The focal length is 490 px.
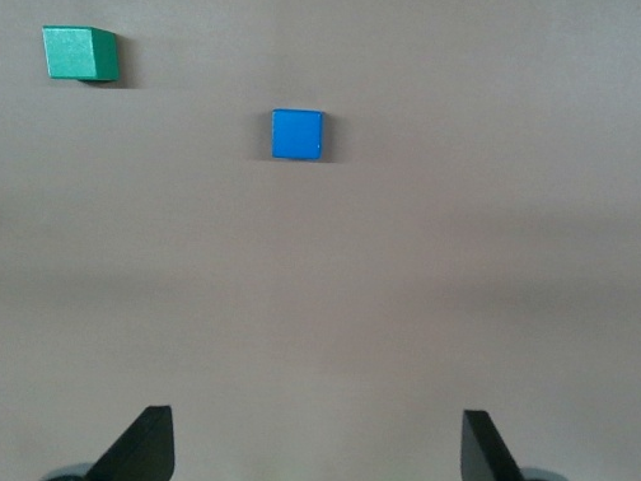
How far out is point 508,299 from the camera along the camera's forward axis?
0.603 metres

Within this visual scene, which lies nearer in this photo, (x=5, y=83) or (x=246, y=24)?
(x=246, y=24)

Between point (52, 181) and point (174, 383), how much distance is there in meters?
0.294

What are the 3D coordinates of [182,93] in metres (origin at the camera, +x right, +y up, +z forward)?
(-0.152, 0.163, 0.558)

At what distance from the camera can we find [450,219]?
579 mm

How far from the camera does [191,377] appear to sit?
660 millimetres

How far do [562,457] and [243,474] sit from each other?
17.74 inches

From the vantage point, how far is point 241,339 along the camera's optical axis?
640 mm

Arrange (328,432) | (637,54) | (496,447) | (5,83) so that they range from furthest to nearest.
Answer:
1. (328,432)
2. (5,83)
3. (637,54)
4. (496,447)

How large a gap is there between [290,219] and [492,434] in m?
0.476

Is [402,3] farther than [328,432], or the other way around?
[328,432]

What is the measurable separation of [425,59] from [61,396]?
633mm

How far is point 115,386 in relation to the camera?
0.670 metres

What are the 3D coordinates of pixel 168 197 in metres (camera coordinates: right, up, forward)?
(-0.178, 0.050, 0.593)

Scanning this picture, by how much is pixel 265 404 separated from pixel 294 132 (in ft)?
1.200

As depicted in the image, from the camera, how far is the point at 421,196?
0.573 metres

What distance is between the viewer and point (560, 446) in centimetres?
65.9

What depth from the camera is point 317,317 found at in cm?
62.5

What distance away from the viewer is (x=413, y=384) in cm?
64.5

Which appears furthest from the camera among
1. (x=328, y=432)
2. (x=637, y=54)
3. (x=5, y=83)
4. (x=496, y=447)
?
(x=328, y=432)

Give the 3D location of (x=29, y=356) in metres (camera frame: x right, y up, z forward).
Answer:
(-0.378, -0.152, 0.665)

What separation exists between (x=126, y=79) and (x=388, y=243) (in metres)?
0.349

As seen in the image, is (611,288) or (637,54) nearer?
(637,54)
